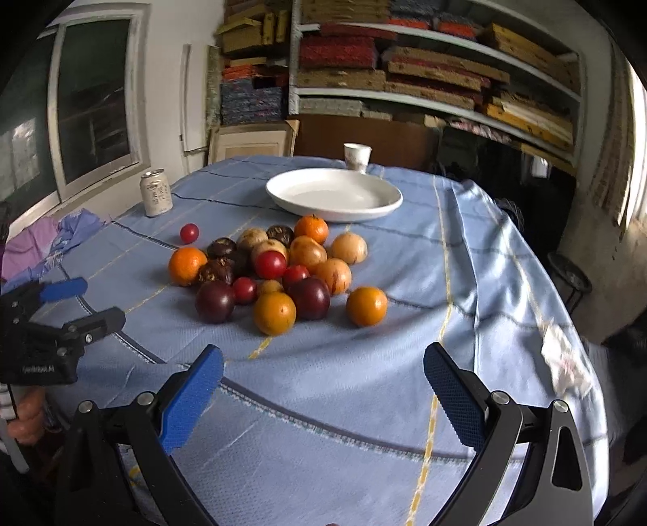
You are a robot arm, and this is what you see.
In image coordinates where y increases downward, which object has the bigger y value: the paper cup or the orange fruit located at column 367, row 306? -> the orange fruit
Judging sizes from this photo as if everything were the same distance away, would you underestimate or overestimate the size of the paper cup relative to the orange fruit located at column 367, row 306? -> underestimate
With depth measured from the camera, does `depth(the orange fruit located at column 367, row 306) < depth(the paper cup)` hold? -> yes
